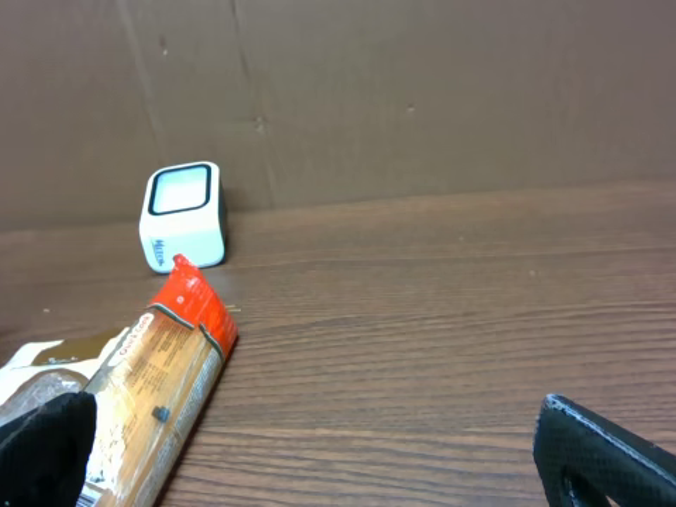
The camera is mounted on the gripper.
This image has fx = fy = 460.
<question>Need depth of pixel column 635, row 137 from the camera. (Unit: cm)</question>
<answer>55.1 centimeters</answer>
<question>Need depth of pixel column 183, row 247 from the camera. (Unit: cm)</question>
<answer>49.5 centimeters</answer>
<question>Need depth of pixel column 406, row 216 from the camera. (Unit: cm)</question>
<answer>56.3 centimeters</answer>
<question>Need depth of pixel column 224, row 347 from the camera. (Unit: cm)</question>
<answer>35.4 centimeters</answer>
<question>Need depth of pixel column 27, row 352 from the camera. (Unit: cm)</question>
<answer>40.4 centimeters</answer>
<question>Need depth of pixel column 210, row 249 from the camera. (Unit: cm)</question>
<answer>50.1 centimeters</answer>
